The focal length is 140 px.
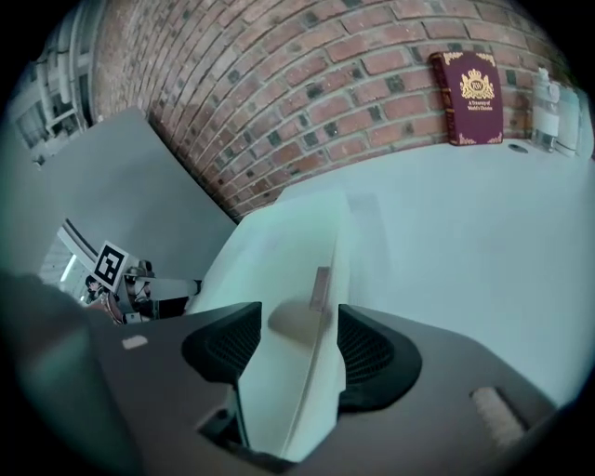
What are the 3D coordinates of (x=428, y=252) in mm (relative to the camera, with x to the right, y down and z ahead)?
(183, 24, 158)

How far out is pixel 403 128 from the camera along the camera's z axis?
25.1 centimetres

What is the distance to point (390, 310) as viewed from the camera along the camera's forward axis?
15.0 centimetres

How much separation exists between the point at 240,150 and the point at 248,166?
0.070m

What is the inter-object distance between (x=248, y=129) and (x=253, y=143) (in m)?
0.049

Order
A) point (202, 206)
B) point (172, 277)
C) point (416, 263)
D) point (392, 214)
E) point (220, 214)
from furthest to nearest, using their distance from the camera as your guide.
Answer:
point (220, 214), point (202, 206), point (172, 277), point (392, 214), point (416, 263)

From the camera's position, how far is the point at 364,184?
0.991 ft

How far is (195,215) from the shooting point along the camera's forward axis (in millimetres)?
527

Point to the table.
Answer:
[445, 242]

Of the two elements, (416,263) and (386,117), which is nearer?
(416,263)

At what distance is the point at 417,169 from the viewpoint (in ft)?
0.773

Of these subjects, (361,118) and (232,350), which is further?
(361,118)

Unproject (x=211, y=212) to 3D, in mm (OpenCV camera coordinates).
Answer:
(-412, -109, 592)

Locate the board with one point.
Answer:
(279, 261)

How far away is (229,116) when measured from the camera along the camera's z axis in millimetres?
347

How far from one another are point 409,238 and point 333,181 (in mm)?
258

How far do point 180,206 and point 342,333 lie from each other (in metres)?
0.677

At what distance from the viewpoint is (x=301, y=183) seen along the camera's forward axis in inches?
18.34

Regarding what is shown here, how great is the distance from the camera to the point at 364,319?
0.065 meters
